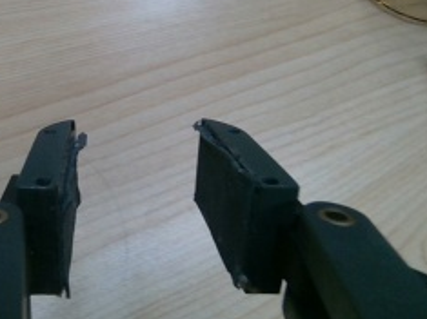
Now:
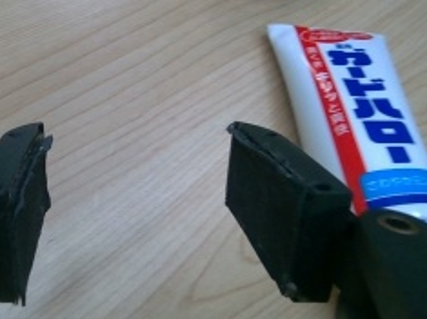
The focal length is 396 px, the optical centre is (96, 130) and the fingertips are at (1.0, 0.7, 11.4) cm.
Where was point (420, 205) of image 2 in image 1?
out of view
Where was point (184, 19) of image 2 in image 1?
[349, 36]
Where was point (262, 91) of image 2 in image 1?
out of view
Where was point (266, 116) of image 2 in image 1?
out of view
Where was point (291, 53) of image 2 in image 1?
out of view
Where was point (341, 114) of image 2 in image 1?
out of view
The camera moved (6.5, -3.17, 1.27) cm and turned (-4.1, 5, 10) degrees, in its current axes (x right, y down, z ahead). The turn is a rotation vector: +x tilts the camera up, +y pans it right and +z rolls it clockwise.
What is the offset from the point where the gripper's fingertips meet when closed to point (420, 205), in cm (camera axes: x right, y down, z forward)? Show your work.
Same point in image 1: out of view, so can't triangulate
Estimated depth ≈ 13.0 cm
Right of the camera ≈ 10.8 cm
Down from the camera ≈ 2.5 cm
Offset = (right, down, depth) - fingertips = (10.8, 2.5, 13.0) - (1.0, 0.7, 11.4) = (9.8, 1.8, 1.6) cm
Between the fingers? no
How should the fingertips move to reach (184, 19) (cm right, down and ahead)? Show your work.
Same point in image 1: (349, 36)
Lens distortion: small
With the camera's turn undone = (349, 36) rotated by (4.1, -5, -10) degrees = (286, -28)
Parallax in x = 286 - 184 = 102 px
Pixels from centre = 286 - 96 = 190 px
Depth = (focal length · move right - pixels from centre · move ahead) / parallax = (396 · 6.5 - 190 · 1.27) / 102 = (2574 - 241.3) / 102 = 2332.7 / 102 = 22.9 cm
Right of the camera = (x - centre x) · depth / focal length = (184 - 96) · 22.9 / 396 = 5.1 cm
Down from the camera = (y - centre y) · depth / focal length = (19 - 130) · 22.9 / 396 = -6.4 cm
Offset = (right, down, depth) - fingertips = (5.1, -6.4, 22.9) - (1.0, 0.7, 11.4) = (4.1, -7.1, 11.5) cm
Between the fingers? no
